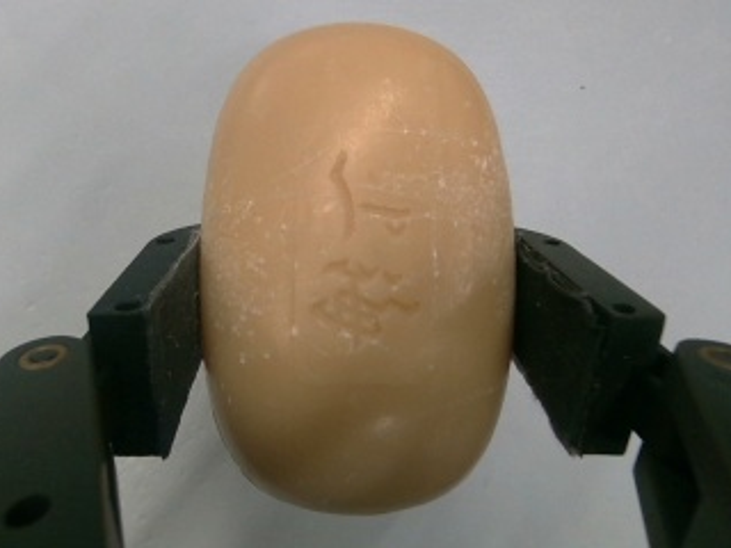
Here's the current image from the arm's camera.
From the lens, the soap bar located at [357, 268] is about 3.2 inches away.
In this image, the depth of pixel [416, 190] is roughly 3.3 inches.
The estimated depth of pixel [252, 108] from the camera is 3.5 inches.
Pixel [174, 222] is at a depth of 6.0 inches.
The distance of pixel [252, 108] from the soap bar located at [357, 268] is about 1.4 inches.
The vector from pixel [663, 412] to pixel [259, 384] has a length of 2.4 inches.
